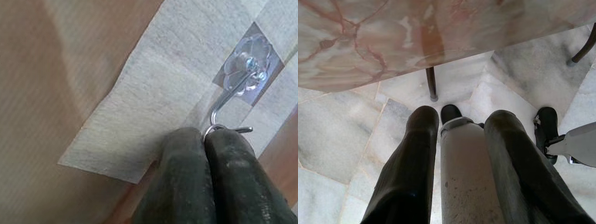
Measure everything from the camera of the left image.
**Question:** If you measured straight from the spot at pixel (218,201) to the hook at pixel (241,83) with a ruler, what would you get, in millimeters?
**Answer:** Approximately 55 millimeters.

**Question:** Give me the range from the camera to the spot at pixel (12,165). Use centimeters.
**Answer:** 7.7 centimeters, roughly.

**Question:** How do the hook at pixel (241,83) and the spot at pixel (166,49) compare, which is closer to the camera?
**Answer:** The nearer one is the spot at pixel (166,49).

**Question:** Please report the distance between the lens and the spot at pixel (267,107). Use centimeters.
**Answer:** Maybe 12.9 centimeters.

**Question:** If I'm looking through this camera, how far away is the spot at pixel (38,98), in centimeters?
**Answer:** I'd estimate 7.2 centimeters.

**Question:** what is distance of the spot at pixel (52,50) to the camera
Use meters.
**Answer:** The depth is 0.068 meters.

